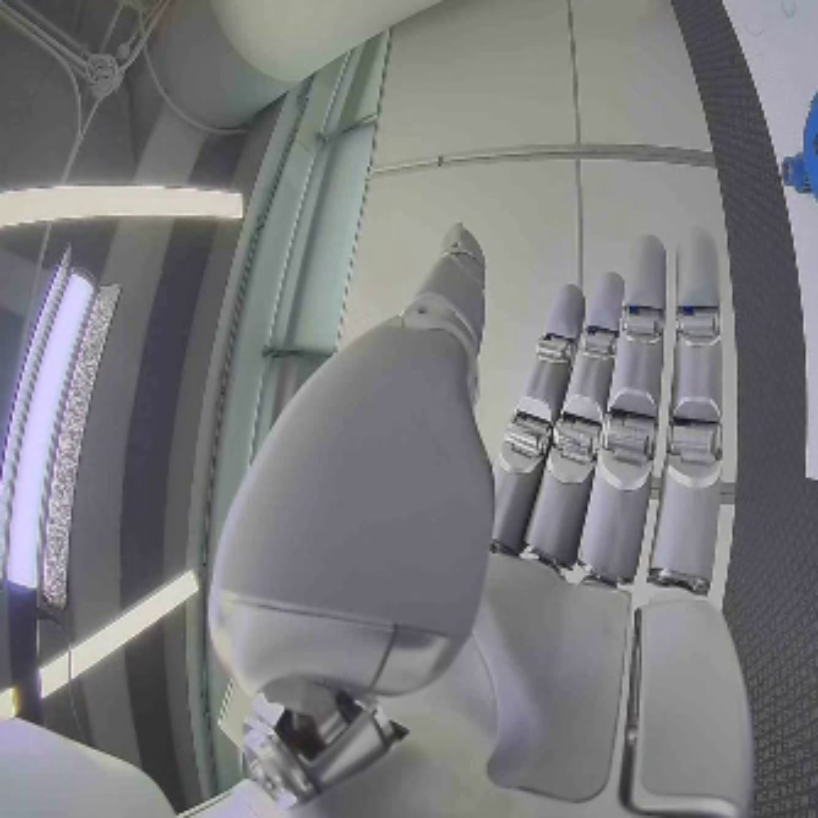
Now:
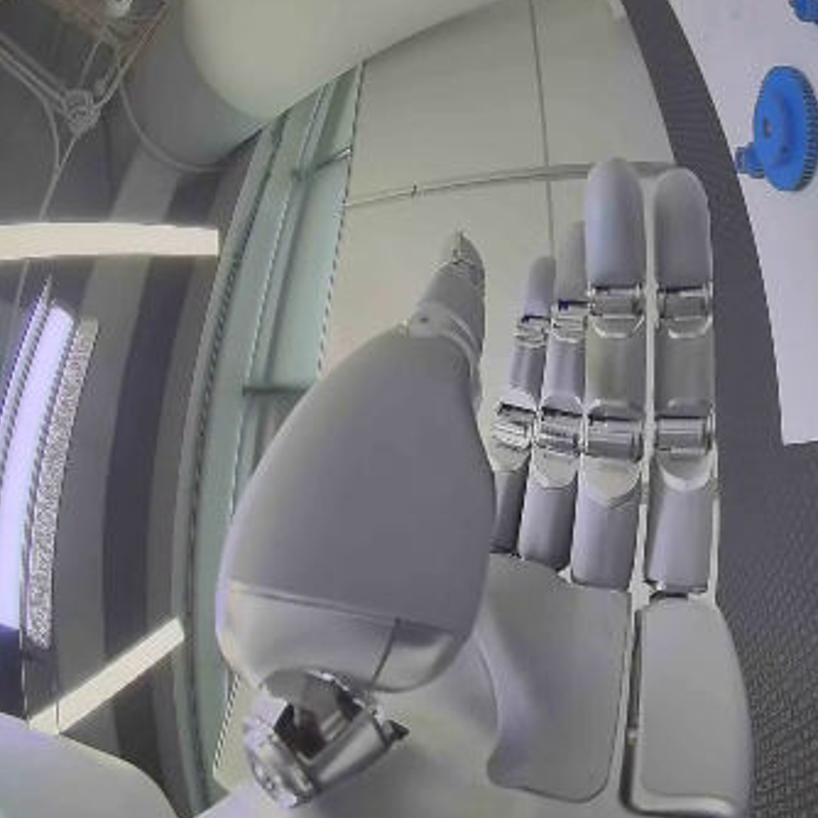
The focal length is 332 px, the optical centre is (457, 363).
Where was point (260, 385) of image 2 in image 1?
[281, 347]
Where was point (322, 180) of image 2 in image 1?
[347, 145]
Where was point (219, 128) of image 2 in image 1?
[243, 91]
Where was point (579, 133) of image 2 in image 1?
[612, 112]
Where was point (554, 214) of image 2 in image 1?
[584, 195]
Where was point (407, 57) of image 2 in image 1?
[437, 24]
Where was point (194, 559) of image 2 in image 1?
[211, 516]
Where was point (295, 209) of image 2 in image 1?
[319, 173]
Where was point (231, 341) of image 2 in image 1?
[253, 303]
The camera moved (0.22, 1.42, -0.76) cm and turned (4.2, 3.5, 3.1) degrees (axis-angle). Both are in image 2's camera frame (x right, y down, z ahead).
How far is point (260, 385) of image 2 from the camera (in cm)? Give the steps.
Same point in image 1: (281, 347)
Lens distortion: too large to triangulate
Depth by eye ≈ 186.6 cm
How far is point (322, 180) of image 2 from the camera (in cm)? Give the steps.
Same point in image 1: (347, 145)
Lens distortion: too large to triangulate
Depth by eye ≈ 204.5 cm
